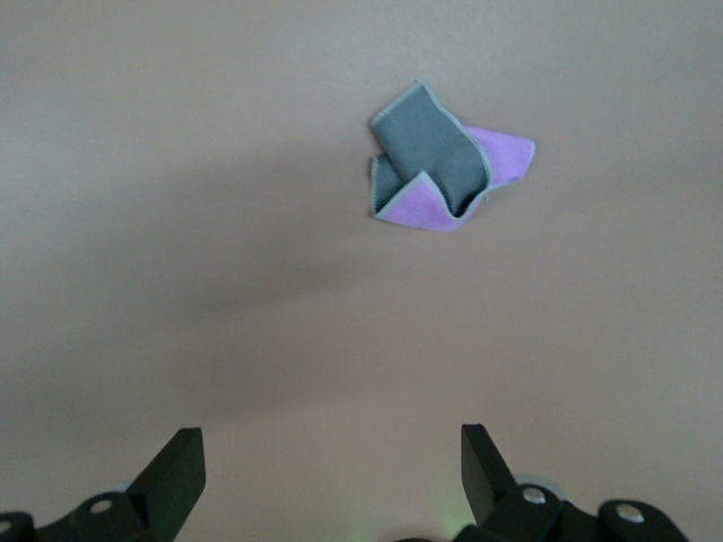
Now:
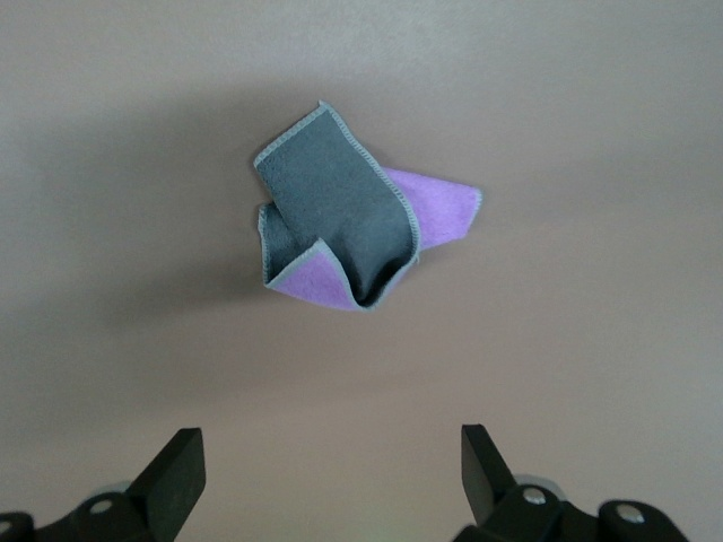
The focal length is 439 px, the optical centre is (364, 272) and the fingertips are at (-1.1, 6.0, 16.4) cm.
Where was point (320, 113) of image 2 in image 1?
[417, 86]
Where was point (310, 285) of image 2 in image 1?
[412, 208]
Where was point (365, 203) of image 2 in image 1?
[451, 149]
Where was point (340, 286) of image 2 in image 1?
[438, 204]
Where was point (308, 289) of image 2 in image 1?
[411, 213]
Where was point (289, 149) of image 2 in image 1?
[396, 112]
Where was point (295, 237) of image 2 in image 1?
[400, 176]
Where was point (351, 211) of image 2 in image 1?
[442, 154]
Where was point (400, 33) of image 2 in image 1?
[474, 29]
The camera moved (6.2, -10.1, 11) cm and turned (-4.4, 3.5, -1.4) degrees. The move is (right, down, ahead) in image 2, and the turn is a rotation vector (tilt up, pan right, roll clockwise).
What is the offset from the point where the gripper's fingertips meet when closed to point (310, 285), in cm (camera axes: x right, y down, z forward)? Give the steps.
Same point in image 1: (412, 208)
Lens distortion: small
Corrected for the turn = (412, 208) rotated by (4.4, -3.5, 1.4) degrees = (387, 174)
Shift in y = 174 - 285 = -111 px
Pixels from centre = 174 - 272 = -98 px
Depth = (focal length × move down - pixels from centre × move ahead) / shift = (439 × (-10.1) - (-98) × 11) / (-111) = (-4433.9 - (-1078)) / (-111) = -3355.9 / (-111) = 30.2 cm
Right of the camera = (x - centre x) × depth / focal length = (310 - 364) × 30.2 / 439 = -3.7 cm
Down from the camera = (y - centre y) × depth / focal length = (285 - 272) × 30.2 / 439 = 0.9 cm
Offset = (right, down, depth) - fingertips = (-3.7, 0.9, 30.2) - (-1.1, 6.0, 16.4) = (-2.6, -5.1, 13.8) cm
Is that point where the fingertips would close? no
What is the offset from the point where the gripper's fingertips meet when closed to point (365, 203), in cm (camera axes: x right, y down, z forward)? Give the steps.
Same point in image 1: (451, 149)
Lens distortion: small
Corrected for the turn = (451, 149) rotated by (4.4, -3.5, 1.4) degrees = (429, 115)
Shift in y = 115 - 203 = -88 px
Pixels from centre = 115 - 272 = -157 px
Depth = (focal length × move down - pixels from centre × move ahead) / shift = (439 × (-10.1) - (-157) × 11) / (-88) = (-4433.9 - (-1727)) / (-88) = -2706.9 / (-88) = 30.8 cm
Right of the camera = (x - centre x) × depth / focal length = (365 - 364) × 30.8 / 439 = 0.1 cm
Down from the camera = (y - centre y) × depth / focal length = (203 - 272) × 30.8 / 439 = -4.8 cm
Offset = (right, down, depth) - fingertips = (0.1, -4.8, 30.8) - (-1.1, 6.0, 16.4) = (1.2, -10.8, 14.4) cm
Is that point where the fingertips would close? no
